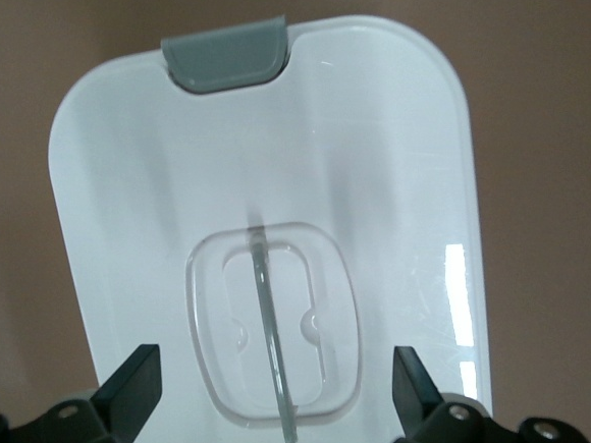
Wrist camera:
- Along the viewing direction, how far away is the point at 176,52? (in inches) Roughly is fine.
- 8 inches.
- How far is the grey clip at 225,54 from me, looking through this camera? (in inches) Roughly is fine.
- 8 inches.
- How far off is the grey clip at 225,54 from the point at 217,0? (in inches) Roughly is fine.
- 7 inches.
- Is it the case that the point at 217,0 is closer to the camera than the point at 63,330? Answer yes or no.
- Yes.
